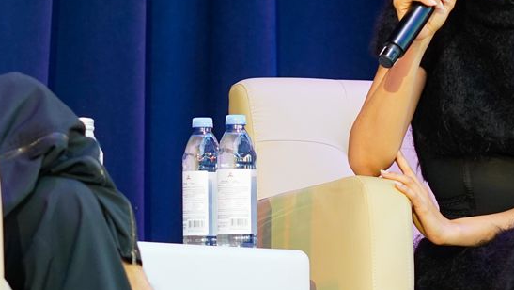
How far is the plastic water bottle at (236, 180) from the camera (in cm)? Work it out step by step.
Edge pixels: (238, 114), (235, 246)
Real size ~ 20.5 cm
Size in the image = sqrt((238 - 235)**2 + (246 - 114)**2) = 132 px
Focal length ~ 3240 px
Depth = focal length * real size / size in the image = 3240 * 20.5 / 132 = 503.2 cm
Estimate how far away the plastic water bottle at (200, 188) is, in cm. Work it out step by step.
Edge pixels: (200, 117), (197, 244)
Real size ~ 20.7 cm
Size in the image = sqrt((200 - 197)**2 + (244 - 117)**2) = 127 px
Depth = focal length * real size / size in the image = 3240 * 20.7 / 127 = 528.1 cm
